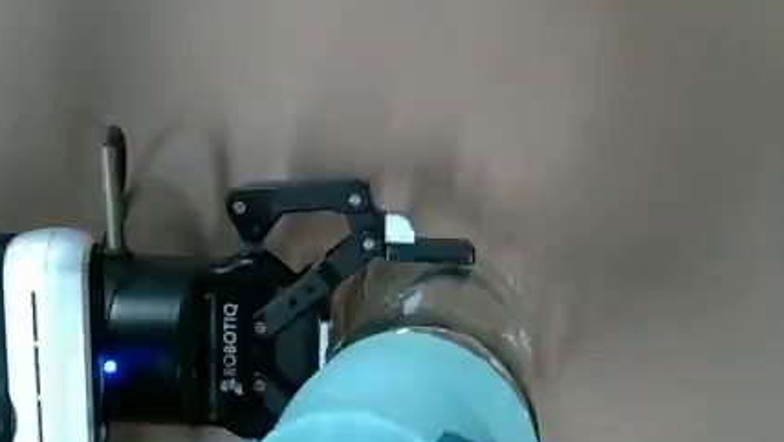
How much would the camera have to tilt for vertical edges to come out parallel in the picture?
Roughly 83°

